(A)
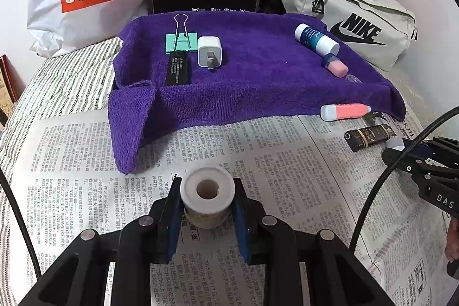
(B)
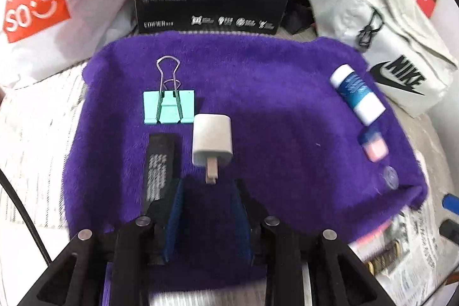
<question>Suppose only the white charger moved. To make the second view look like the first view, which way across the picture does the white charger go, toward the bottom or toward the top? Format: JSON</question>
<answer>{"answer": "toward the top"}</answer>
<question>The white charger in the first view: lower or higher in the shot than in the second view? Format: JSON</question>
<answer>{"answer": "higher"}</answer>
